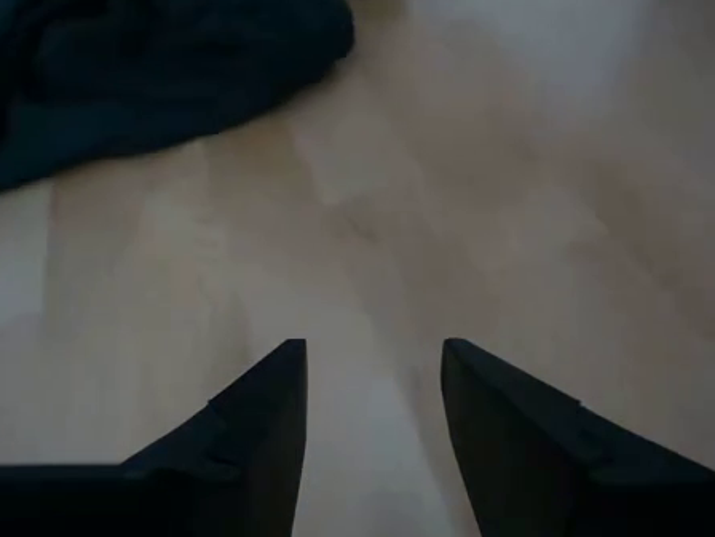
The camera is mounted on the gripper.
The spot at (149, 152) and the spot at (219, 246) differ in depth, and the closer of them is the spot at (219, 246).
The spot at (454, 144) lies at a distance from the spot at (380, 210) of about 1.8 inches.
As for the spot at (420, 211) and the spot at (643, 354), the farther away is the spot at (420, 211).
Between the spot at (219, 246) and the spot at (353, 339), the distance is 3.0 inches.
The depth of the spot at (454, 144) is 8.8 inches.
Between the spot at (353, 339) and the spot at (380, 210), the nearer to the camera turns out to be the spot at (353, 339).
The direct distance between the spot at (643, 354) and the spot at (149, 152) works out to 9.3 inches.
